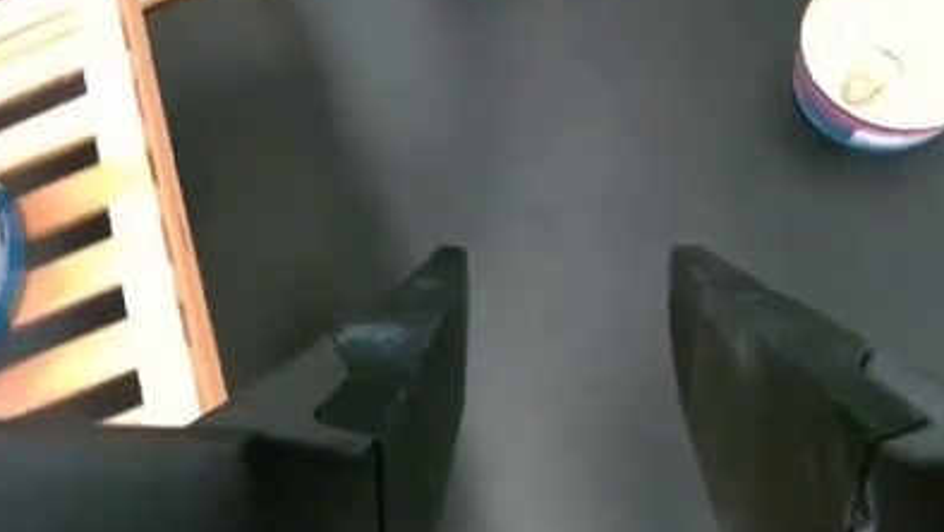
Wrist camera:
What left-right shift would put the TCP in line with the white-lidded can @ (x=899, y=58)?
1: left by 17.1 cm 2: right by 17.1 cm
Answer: 2
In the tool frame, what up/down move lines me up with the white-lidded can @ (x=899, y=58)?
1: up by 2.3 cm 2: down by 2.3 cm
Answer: 2
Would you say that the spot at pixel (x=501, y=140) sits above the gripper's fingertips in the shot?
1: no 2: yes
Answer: 2
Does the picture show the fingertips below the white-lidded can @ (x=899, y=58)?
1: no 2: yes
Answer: 2
